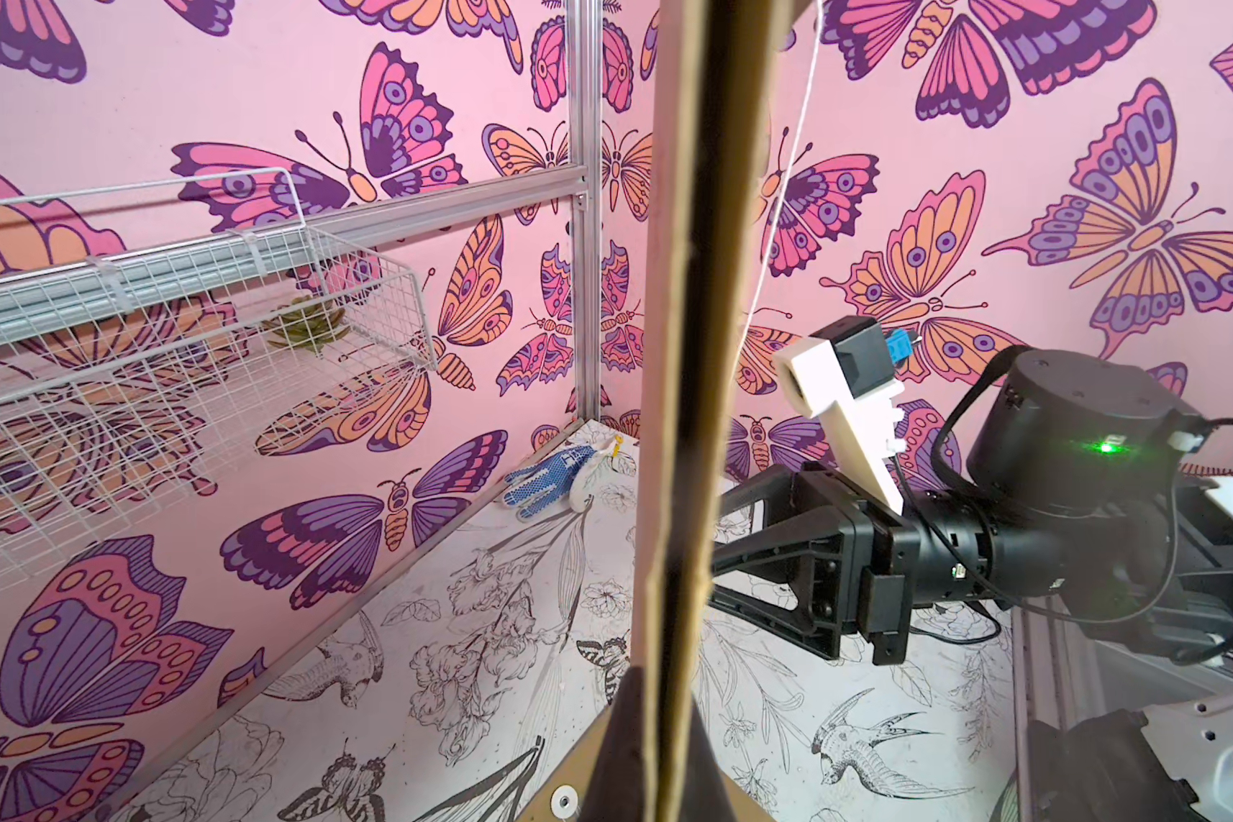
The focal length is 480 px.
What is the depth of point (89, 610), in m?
0.40
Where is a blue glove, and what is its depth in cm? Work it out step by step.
Location: (544, 480)
Edge pixels: (507, 504), (594, 449)
Size in the image = √((594 - 507)² + (504 - 449)²) = 103 px
Physical size ≈ 16.1 cm
Distance from the camera = focal length × physical size / size in the image = 480 × 16.1 / 103 = 75.0 cm
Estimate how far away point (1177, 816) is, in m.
0.35
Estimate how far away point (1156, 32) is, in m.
0.41
